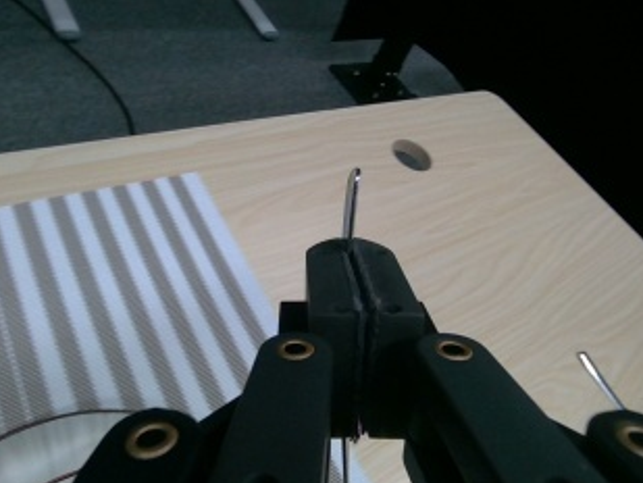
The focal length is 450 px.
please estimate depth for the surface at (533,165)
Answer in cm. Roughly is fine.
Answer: 59 cm.
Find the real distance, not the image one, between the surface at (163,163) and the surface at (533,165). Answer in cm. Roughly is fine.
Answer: 46 cm.
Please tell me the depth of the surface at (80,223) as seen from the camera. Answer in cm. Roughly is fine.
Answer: 32 cm.
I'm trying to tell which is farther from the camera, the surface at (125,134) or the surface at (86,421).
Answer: The surface at (125,134).
